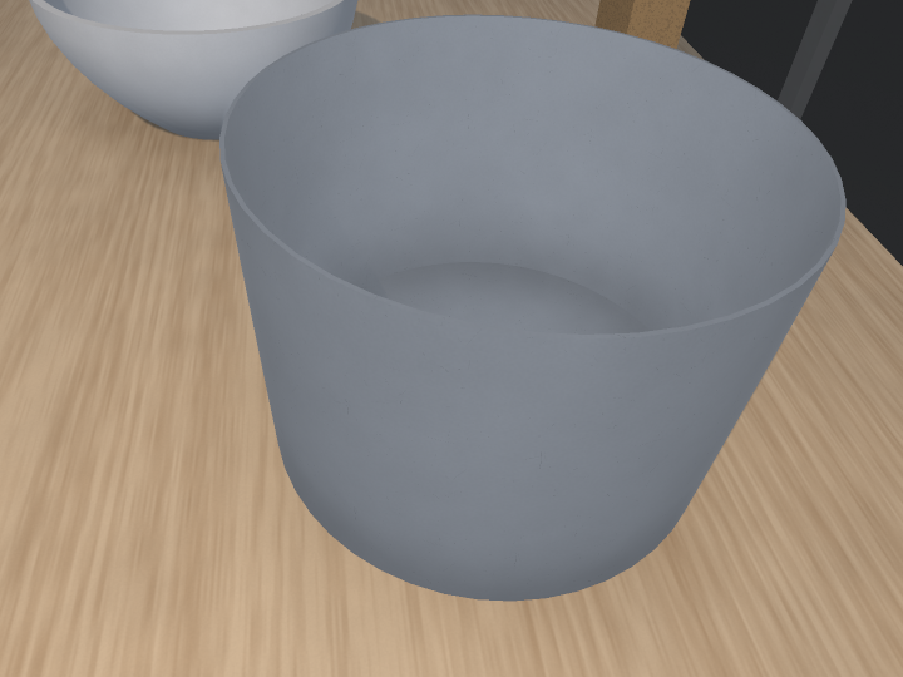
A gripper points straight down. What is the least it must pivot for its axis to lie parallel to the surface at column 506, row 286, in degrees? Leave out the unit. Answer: 90
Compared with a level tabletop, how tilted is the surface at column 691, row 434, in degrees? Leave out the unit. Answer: 89
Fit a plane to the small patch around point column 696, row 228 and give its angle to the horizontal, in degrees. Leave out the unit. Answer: 89
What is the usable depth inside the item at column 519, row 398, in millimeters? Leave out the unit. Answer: 117
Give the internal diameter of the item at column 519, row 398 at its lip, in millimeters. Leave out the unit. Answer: 174
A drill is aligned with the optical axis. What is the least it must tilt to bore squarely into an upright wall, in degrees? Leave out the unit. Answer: 44
